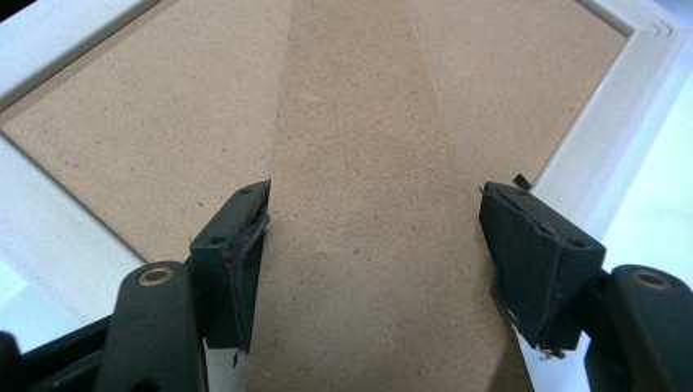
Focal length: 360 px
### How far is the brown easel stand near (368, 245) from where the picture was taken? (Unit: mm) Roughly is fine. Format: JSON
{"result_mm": 89}

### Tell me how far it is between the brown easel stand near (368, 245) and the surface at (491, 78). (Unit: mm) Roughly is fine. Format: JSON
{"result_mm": 119}

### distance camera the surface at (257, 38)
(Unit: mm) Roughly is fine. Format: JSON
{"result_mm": 163}

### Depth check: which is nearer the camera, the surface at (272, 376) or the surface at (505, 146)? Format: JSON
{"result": "surface at (272, 376)"}

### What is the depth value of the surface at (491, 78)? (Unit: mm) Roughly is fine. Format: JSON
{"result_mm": 165}

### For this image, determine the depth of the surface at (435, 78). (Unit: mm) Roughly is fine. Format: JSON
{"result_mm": 163}

